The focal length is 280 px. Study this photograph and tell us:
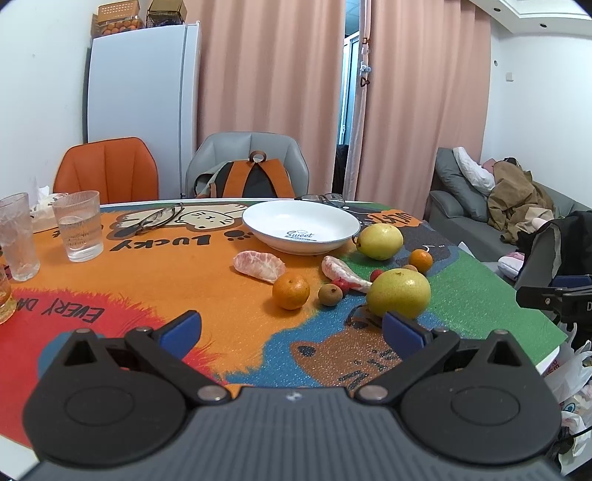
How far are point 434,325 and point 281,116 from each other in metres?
1.618

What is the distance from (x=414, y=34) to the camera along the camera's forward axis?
1.455m

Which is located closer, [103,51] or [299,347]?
[299,347]

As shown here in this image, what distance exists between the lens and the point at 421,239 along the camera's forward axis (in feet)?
1.794

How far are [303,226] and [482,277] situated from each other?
0.354m

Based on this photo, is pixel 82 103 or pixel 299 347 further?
pixel 82 103

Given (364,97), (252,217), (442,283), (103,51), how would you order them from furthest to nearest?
(364,97)
(103,51)
(252,217)
(442,283)

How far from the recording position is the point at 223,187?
0.905 m

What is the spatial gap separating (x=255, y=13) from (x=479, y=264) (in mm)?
1799

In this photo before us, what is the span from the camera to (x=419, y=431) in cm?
4.3

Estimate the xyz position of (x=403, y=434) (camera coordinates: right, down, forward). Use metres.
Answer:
(0.023, 0.039, 0.044)

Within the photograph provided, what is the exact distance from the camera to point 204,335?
0.259 meters

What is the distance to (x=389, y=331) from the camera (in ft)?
0.410

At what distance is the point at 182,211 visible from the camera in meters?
0.581

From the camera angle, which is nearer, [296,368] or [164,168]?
[296,368]

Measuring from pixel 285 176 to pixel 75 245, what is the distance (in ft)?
2.447

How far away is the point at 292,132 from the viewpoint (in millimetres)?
1663

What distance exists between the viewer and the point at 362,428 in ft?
0.155

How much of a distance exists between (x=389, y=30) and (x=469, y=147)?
52.04 inches

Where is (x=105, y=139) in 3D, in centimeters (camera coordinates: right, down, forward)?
(-87.0, -49.6, 98.6)

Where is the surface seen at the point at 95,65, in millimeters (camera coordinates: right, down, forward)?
(-917, -836, 808)

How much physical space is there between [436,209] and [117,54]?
2.404 m

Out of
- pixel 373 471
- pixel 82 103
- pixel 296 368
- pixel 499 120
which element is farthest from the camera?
pixel 499 120
